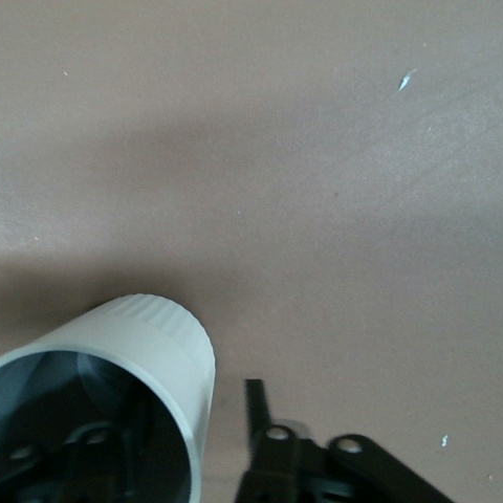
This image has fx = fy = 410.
Question: Does reaching the cup at (x=149, y=347) mean moving the hand left or right?
Answer: left

Question: Would you say the end effector should go up or down, in its camera view, to point directly at the cup at (x=149, y=347)?
Answer: up

Question: How far from the camera would you say the cup at (x=149, y=347) is (millimeters)?
Answer: 141mm

